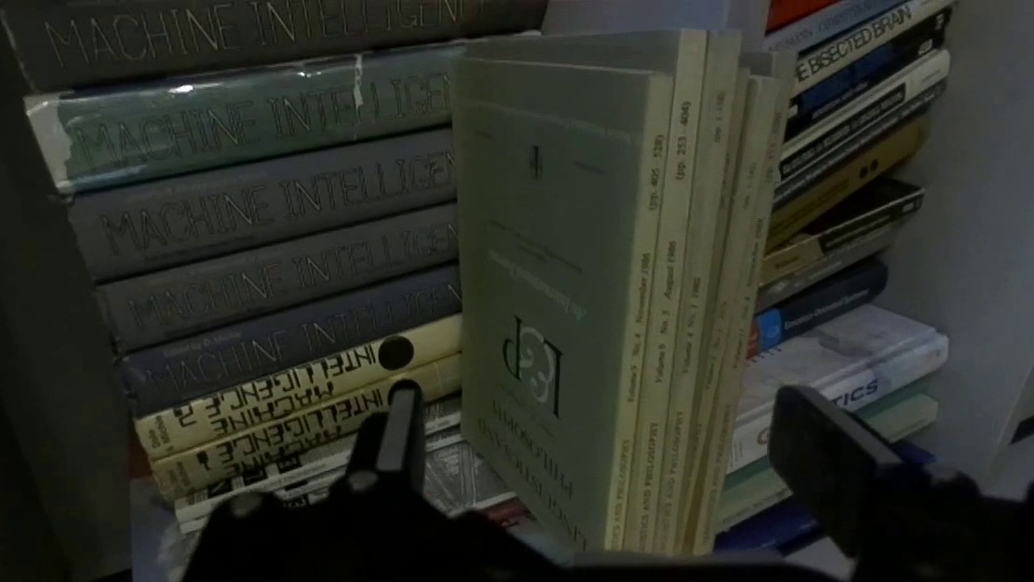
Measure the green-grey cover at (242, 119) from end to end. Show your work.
Physical size ≈ 19.3 cm
Opposite edges: (40, 145), (449, 93)
Apparent size = √((449 - 40)² + (145 - 93)²) = 412 px
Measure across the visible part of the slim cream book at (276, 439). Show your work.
Physical size ≈ 19.3 cm
Opposite edges: (156, 482), (459, 374)
Apparent size = √((459 - 156)² + (482 - 374)²) = 322 px
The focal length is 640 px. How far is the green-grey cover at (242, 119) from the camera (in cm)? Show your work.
Distance = focal length × physical size / apparent size = 640 × 19.3 / 412 = 30.0 cm
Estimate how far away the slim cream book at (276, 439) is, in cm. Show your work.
Distance = focal length × physical size / apparent size = 640 × 19.3 / 322 = 38.4 cm
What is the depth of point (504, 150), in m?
0.306
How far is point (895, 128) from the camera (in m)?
0.524
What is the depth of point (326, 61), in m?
0.316
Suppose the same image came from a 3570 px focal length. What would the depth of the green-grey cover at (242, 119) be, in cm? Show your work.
Distance = focal length × physical size / apparent size = 3570 × 19.3 / 412 = 167.2 cm
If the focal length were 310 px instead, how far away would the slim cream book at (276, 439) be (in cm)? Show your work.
Distance = focal length × physical size / apparent size = 310 × 19.3 / 322 = 18.6 cm
